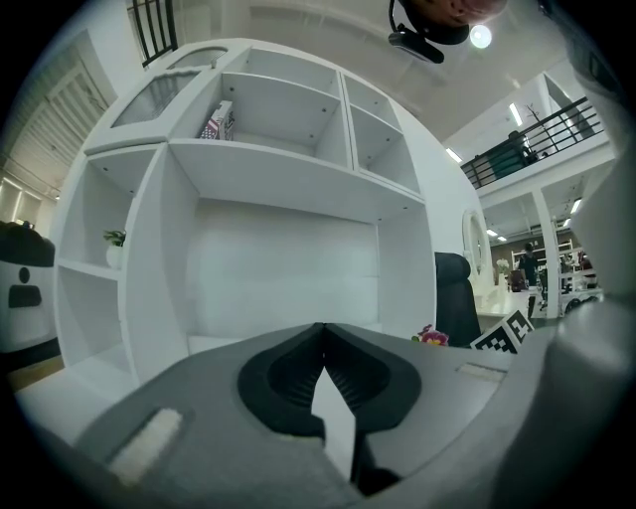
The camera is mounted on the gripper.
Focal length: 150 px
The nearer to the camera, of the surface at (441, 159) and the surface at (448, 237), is the surface at (448, 237).
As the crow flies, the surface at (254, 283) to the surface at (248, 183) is 12.2 inches.
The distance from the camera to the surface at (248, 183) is 13.8 inches.
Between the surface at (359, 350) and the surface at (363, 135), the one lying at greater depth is the surface at (363, 135).
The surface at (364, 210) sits 19.9 inches from the camera.
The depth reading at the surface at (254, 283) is 18.4 inches.
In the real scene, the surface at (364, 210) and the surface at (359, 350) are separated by 19.6 inches, point to point.
